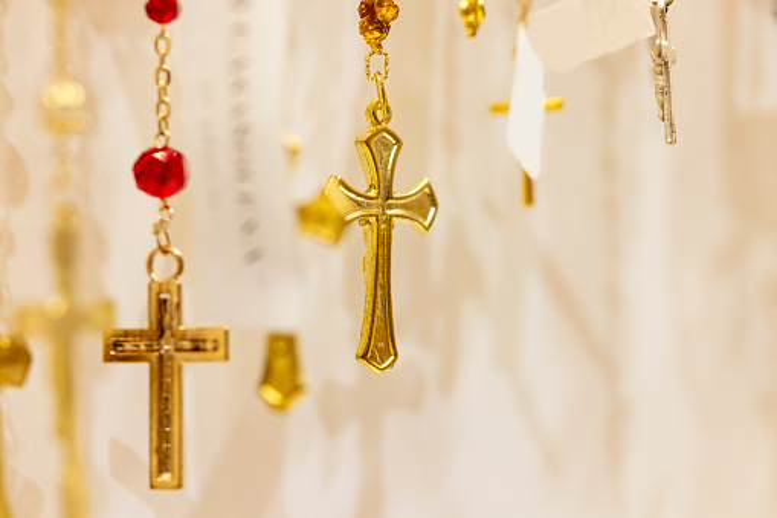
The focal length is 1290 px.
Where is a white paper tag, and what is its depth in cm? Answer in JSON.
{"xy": [527, 107], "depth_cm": 20.0}
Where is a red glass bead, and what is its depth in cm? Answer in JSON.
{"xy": [161, 171], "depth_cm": 19.4}
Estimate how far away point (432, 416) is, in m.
0.241
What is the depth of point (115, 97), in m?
0.215
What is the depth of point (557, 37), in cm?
19.6
